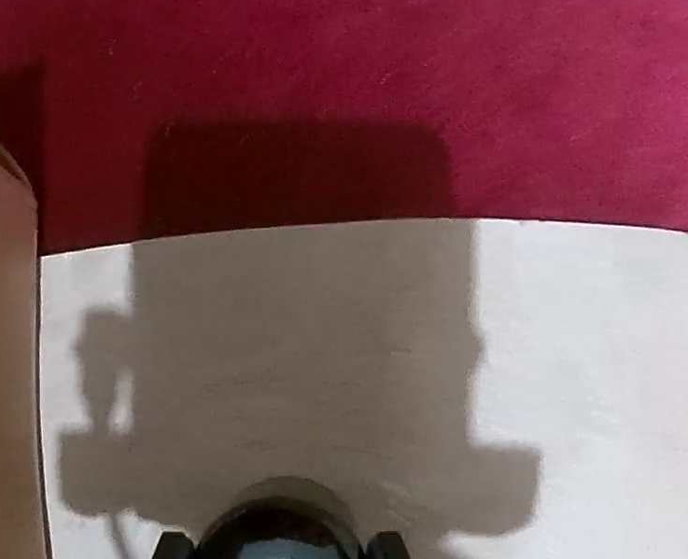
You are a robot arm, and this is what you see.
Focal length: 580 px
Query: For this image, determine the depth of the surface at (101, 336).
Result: 15.3 cm.
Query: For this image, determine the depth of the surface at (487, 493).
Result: 14.3 cm.
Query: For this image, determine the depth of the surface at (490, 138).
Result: 17.5 cm.
